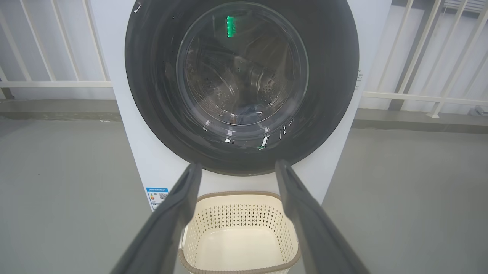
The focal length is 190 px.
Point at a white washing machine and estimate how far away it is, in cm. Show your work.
Pixel: (233, 70)
Edges: (118, 105), (357, 105)
Apparent size = 357 - 118 = 239 px
Real size: about 56.9 cm
Distance from the camera = focal length * real size / apparent size = 190 * 56.9 / 239 = 45.2 cm
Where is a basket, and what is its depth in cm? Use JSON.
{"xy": [239, 240], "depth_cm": 55.3}
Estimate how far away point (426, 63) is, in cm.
113.3
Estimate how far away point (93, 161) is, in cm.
79.3
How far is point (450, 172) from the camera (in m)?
0.85
